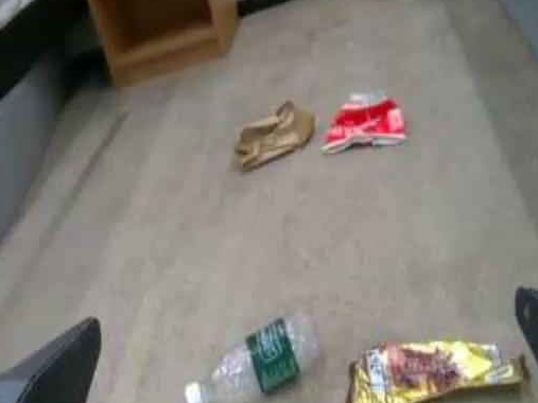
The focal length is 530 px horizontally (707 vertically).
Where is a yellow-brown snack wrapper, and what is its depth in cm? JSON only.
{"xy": [394, 374], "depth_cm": 63.6}
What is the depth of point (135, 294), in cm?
93.2
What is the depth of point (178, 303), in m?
0.878
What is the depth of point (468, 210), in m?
0.829
